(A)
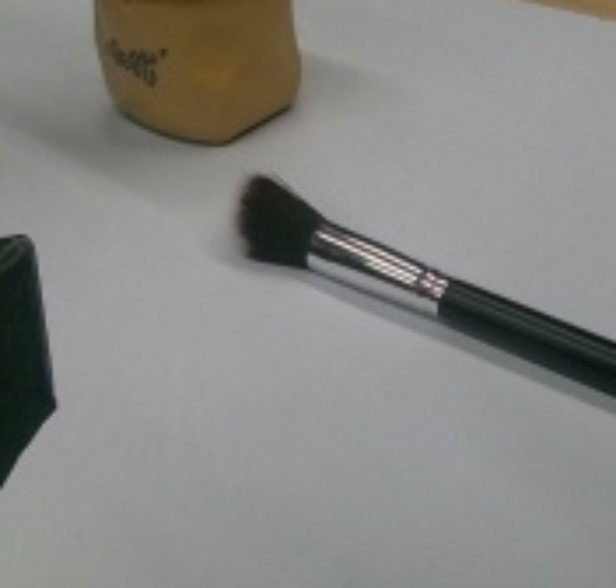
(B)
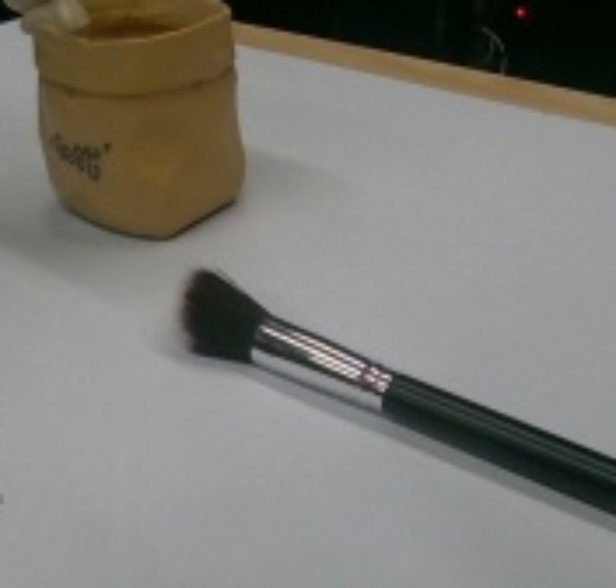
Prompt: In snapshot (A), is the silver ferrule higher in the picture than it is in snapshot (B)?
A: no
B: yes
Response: B

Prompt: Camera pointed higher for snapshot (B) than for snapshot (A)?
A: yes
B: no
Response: A

